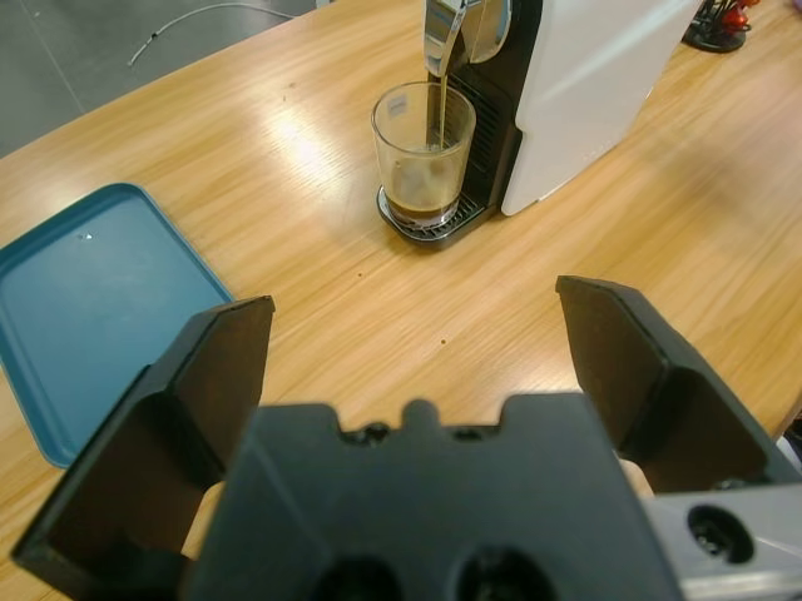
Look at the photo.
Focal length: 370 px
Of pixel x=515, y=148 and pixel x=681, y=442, pixel x=681, y=442 is higher.
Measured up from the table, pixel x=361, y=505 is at 23.9 cm.
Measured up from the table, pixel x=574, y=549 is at 24.2 cm.
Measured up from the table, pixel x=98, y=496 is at 22.4 cm.
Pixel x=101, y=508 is 22.3 cm above the table.
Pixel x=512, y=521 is 24.0 cm above the table.
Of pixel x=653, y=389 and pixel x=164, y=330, pixel x=653, y=389 is higher.
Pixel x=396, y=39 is 0.0 cm above the table.
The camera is 28.8 cm above the table.
